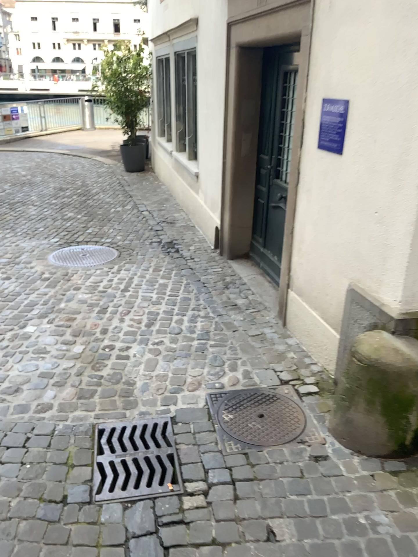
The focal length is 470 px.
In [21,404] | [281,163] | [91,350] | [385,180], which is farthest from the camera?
[281,163]

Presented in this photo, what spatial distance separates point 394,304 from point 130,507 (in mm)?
1460

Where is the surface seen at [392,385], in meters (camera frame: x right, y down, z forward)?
(0.81, 0.50, 2.07)

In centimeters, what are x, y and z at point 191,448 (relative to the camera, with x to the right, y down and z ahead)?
(-8, 85, 226)

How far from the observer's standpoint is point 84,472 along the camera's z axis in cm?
210

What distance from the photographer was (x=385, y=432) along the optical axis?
211 cm

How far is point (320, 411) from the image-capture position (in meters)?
2.52

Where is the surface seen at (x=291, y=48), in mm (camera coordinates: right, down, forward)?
(651, -1749, 3639)

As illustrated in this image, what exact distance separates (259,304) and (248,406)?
1.37 meters

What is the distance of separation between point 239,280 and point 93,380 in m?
1.92

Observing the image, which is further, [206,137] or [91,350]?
[206,137]

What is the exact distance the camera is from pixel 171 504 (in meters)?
1.93

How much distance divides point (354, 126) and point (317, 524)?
182cm

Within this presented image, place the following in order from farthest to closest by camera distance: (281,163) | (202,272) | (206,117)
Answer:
(206,117), (202,272), (281,163)

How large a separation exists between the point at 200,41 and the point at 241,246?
2229mm

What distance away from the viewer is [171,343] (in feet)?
10.6

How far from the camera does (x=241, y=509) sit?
1.89 m

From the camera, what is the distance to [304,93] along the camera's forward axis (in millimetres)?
2693

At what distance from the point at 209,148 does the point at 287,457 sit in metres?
3.52

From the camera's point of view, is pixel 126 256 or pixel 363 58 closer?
pixel 363 58

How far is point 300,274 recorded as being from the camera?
3.12 metres

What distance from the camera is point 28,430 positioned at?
91.2 inches

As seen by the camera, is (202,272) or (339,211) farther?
(202,272)
